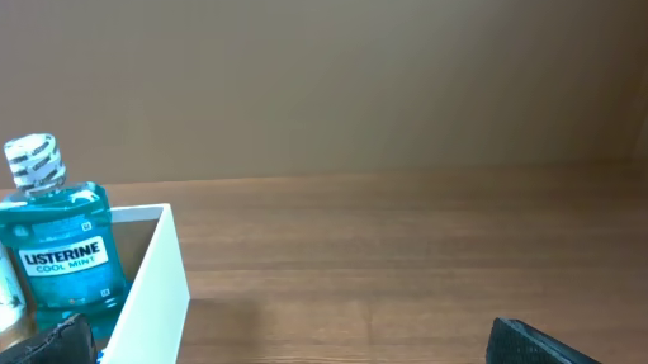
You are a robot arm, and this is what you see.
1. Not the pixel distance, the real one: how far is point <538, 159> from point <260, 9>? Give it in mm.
Approximately 472 millimetres
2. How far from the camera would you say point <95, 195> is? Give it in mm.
Approximately 293 millimetres
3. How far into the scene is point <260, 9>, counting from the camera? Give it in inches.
Approximately 21.0 inches
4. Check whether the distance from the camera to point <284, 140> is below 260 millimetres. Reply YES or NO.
NO
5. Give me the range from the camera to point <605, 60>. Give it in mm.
Approximately 594 millimetres
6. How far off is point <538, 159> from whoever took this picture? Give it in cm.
Approximately 65.5 centimetres
